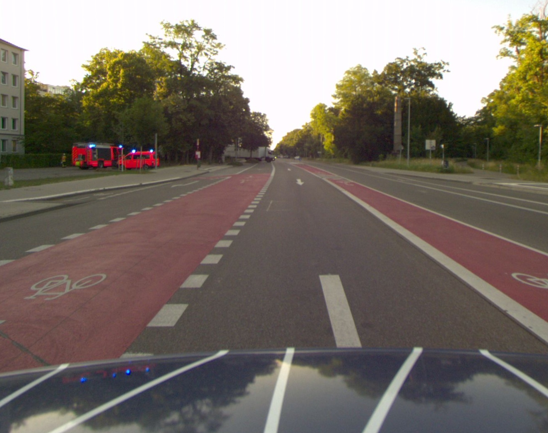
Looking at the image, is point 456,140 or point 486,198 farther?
point 456,140

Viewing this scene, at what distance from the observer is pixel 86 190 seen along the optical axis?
18678 millimetres

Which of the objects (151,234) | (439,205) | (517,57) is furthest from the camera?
(517,57)

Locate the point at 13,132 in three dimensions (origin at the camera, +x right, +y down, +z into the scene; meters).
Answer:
(-38.00, -12.46, 55.71)

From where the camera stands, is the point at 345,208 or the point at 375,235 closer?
the point at 375,235

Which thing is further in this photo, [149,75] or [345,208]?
[149,75]

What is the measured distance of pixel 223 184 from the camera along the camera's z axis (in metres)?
22.2

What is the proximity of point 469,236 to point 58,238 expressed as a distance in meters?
8.73

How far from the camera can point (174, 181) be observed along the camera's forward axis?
25.7 metres

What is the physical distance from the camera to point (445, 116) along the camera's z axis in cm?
5860

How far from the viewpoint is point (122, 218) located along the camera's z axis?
10.8 meters

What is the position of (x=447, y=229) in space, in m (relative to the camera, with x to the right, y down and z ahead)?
(3.99, 0.27, 8.60)

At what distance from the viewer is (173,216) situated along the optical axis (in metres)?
10.9

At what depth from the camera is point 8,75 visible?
5361 centimetres

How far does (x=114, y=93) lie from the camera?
5637 cm

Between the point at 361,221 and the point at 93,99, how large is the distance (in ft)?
196

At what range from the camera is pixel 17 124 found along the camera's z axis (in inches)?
2220

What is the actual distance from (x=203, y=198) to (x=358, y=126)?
52559mm

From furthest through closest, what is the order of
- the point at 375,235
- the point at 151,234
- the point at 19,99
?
the point at 19,99
the point at 151,234
the point at 375,235

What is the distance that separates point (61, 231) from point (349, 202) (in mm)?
8650

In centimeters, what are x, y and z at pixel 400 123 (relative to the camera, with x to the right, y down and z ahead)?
(2164, -1589, 6153)

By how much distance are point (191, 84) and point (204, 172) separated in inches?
839

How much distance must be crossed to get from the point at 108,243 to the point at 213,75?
179 feet
